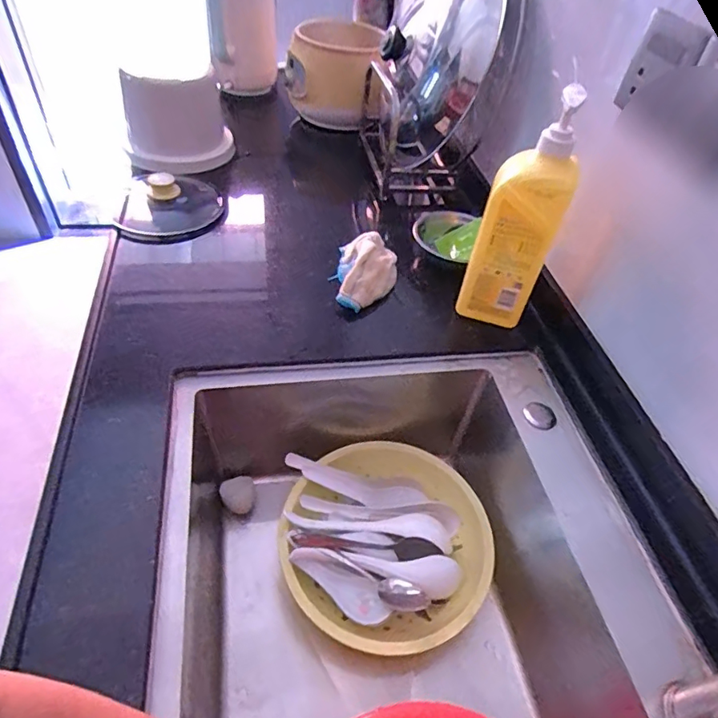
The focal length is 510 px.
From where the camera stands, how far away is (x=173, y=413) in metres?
0.544

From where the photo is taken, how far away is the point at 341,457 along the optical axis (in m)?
0.689

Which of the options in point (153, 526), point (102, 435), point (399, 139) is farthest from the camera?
point (399, 139)

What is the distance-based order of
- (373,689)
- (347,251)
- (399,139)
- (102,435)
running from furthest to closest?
(399,139)
(347,251)
(373,689)
(102,435)

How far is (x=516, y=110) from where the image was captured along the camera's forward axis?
77.3 centimetres

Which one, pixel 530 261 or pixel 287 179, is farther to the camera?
pixel 287 179

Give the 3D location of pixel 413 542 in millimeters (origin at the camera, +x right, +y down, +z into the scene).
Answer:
(66, 219, 608)

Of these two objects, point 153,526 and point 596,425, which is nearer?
point 153,526

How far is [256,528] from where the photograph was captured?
2.170 feet

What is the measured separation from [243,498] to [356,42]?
1.005m

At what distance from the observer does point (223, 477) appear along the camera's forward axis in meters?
0.691

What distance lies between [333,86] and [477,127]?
1.519 feet

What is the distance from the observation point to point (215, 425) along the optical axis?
69.5 centimetres

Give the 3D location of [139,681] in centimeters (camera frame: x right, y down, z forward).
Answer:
(-16.3, 23.9, 37.7)

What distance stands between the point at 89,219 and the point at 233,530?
1.997 meters

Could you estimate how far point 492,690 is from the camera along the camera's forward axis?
1.872ft

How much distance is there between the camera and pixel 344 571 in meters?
0.582

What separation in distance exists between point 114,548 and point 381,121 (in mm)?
843

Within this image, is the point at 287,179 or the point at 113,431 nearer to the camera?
the point at 113,431

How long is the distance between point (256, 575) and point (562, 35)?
85.1cm

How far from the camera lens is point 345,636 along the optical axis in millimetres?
555

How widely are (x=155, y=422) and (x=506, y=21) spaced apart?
68.5 cm

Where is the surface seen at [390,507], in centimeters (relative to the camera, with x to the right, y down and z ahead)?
(4.0, 18.9, 64.7)
